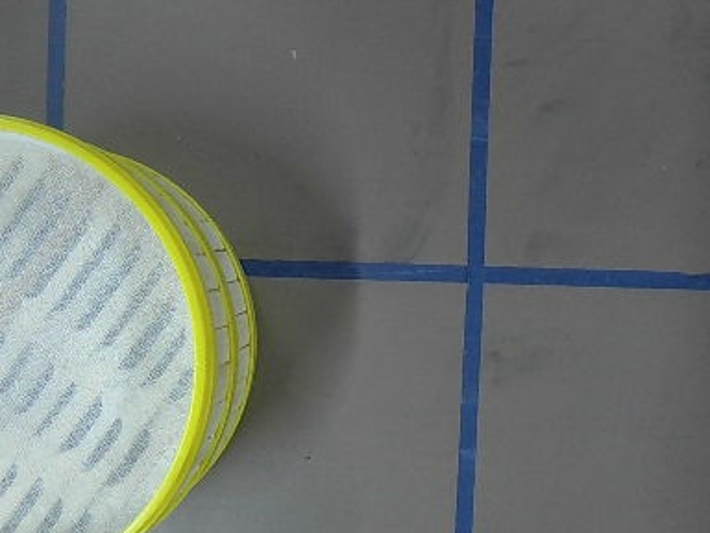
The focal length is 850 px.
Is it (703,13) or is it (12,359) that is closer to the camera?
(12,359)

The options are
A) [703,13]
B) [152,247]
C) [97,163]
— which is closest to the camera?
[97,163]

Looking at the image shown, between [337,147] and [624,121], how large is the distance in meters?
0.162

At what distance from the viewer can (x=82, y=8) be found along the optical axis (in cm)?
49.7

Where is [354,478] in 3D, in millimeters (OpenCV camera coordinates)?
(-1, 123, 489)

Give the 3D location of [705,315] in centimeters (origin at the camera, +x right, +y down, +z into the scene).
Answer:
(19.9, 2.8, 47.9)

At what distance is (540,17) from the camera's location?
0.483 meters

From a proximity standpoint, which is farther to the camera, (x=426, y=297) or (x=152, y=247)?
(x=426, y=297)

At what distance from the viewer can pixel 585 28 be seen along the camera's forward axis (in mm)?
482

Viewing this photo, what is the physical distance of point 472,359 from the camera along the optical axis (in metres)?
0.486

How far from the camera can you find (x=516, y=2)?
19.06 inches

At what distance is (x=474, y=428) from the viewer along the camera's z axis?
1.594 feet

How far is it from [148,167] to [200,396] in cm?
17.5

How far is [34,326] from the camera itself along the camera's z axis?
41.1 centimetres

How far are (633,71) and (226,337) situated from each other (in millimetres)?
270

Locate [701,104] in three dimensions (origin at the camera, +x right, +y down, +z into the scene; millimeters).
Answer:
(195, -91, 479)

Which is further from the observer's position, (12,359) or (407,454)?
(407,454)

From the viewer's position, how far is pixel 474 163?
0.485 metres

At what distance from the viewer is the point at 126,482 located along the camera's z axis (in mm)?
407

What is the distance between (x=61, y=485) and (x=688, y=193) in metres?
0.367

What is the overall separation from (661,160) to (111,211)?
0.977ft

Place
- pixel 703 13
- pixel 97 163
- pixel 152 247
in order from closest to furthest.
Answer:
pixel 97 163 → pixel 152 247 → pixel 703 13

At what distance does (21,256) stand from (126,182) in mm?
75
